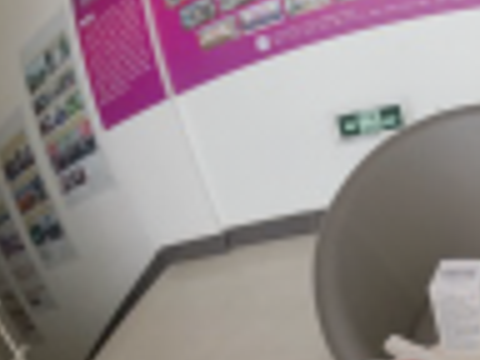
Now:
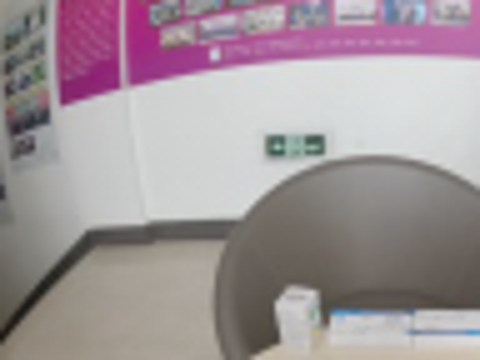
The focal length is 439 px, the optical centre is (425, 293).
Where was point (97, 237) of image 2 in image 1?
[170, 254]
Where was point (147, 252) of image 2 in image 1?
[229, 259]
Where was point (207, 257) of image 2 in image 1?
[295, 253]
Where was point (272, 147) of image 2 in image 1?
[345, 127]
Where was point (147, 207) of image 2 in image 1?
[220, 214]
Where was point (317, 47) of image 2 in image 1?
[373, 15]
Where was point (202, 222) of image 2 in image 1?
[283, 219]
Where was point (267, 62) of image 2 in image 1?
[322, 40]
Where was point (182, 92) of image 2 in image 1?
[236, 89]
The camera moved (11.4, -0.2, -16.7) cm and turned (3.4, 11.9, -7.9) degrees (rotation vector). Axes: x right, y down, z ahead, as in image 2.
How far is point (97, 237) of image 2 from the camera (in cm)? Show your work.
Match in image 1: (170, 254)
Lens distortion: too large to triangulate
Estimated depth ≈ 240.6 cm
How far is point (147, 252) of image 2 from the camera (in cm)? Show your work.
Match in image 1: (229, 259)
Lens distortion: too large to triangulate
Estimated depth ≈ 236.0 cm
